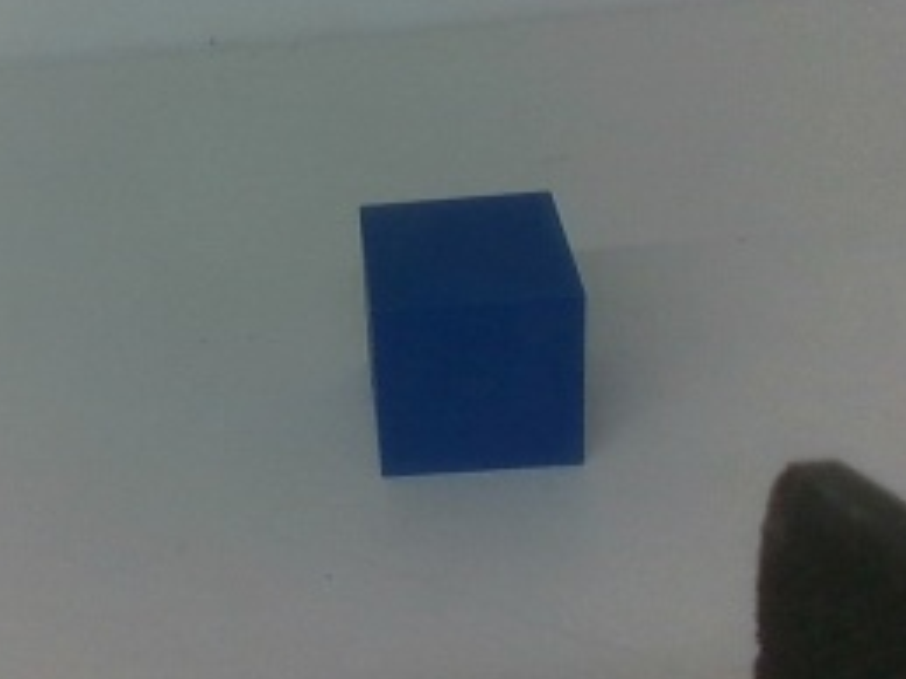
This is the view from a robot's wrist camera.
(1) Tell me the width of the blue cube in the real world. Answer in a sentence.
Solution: The width of the blue cube is 50 millimetres.
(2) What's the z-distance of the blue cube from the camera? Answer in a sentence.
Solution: The photo places the blue cube at a depth of 369 millimetres.
